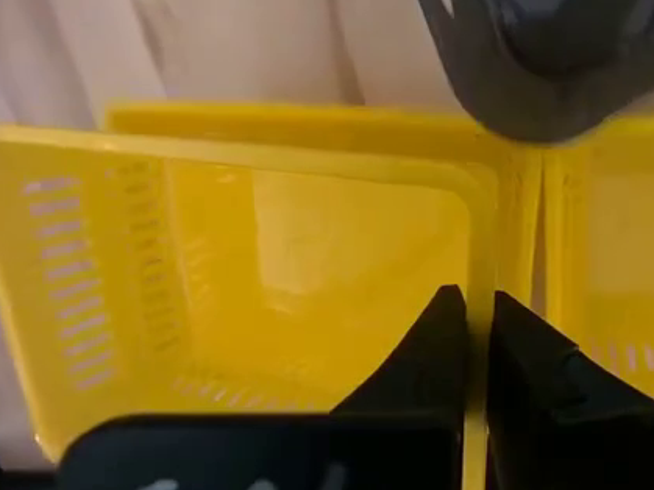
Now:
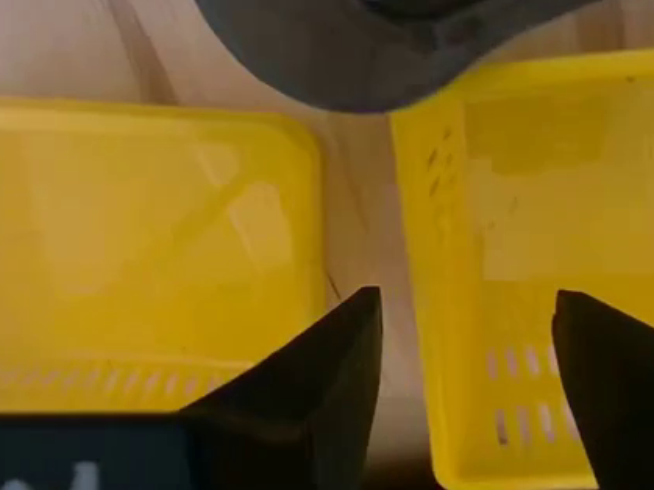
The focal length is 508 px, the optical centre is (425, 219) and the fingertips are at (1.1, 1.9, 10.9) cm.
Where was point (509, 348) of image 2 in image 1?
[612, 349]
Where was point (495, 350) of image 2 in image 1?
[597, 347]
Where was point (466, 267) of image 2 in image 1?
[579, 273]
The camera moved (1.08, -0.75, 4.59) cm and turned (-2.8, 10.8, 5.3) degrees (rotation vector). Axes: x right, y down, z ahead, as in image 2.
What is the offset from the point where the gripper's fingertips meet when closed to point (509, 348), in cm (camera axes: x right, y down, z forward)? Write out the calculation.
Same point in image 1: (612, 349)
Lens distortion: small
Without the rotation = (612, 349) rotated by (2.8, -10.8, -5.3) degrees = (517, 305)
Parallax in y = 305 - 348 = -43 px
Pixels from centre = 305 - 219 = 86 px
Depth = (focal length * move down - pixels from centre * move ahead) / parallax = (508 * (-0.75) - 86 * 4.59) / (-43) = (-381 - 394.74) / (-43) = -775.74 / (-43) = 18.0 cm
Right of the camera = (x - centre x) * depth / focal length = (509 - 425) * 18.0 / 508 = 3.0 cm
Down from the camera = (y - centre y) * depth / focal length = (348 - 219) * 18.0 / 508 = 4.6 cm
Offset = (right, down, depth) - fingertips = (3.0, 4.6, 18.0) - (1.1, 1.9, 10.9) = (1.9, 2.7, 7.1) cm
Between the fingers? no
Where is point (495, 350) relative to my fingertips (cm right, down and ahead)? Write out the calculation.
Same point in image 1: (597, 347)
Lens distortion: small
Without the rotation = (597, 347) rotated by (2.8, -10.8, -5.3) degrees = (504, 305)
Parallax in y = 305 - 350 = -45 px
Pixels from centre = 305 - 219 = 86 px
Depth = (focal length * move down - pixels from centre * move ahead) / parallax = (508 * (-0.75) - 86 * 4.59) / (-45) = (-381 - 394.74) / (-45) = -775.74 / (-45) = 17.2 cm
Right of the camera = (x - centre x) * depth / focal length = (495 - 425) * 17.2 / 508 = 2.4 cm
Down from the camera = (y - centre y) * depth / focal length = (350 - 219) * 17.2 / 508 = 4.4 cm
Offset = (right, down, depth) - fingertips = (2.4, 4.4, 17.2) - (1.1, 1.9, 10.9) = (1.3, 2.5, 6.3) cm
Between the fingers? no
